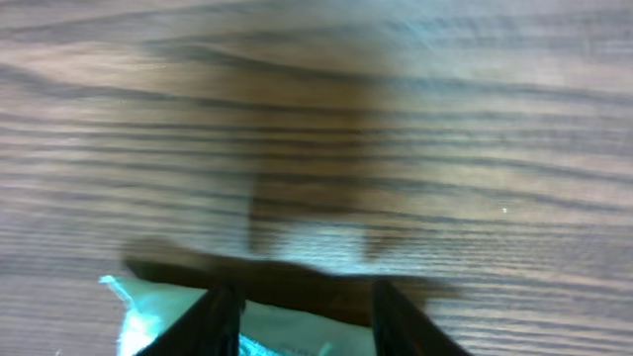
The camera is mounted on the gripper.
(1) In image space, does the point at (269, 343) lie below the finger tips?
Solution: Yes.
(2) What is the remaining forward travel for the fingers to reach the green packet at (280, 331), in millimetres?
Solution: The forward offset of the green packet at (280, 331) from the gripper's fingertips along the gripper's axis is 7mm.
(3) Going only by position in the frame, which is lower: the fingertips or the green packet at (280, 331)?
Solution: The green packet at (280, 331) is lower in the frame.
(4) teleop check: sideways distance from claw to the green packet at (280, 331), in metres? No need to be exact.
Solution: The sideways correction needed to align the end effector with the green packet at (280, 331) is 0.01m to the left.
